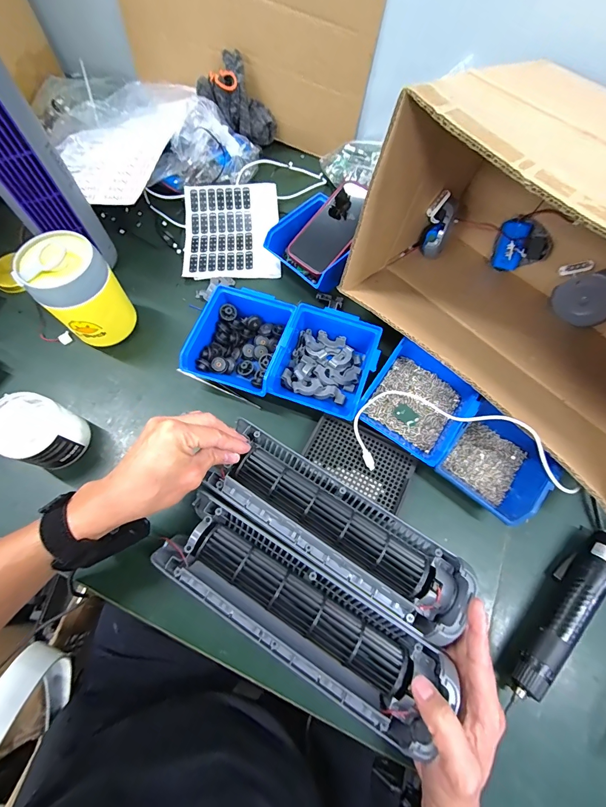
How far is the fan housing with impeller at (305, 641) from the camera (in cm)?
33.9
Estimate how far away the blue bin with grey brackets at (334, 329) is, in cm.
45.2
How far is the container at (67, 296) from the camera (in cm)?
44.7
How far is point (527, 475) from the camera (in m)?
0.38
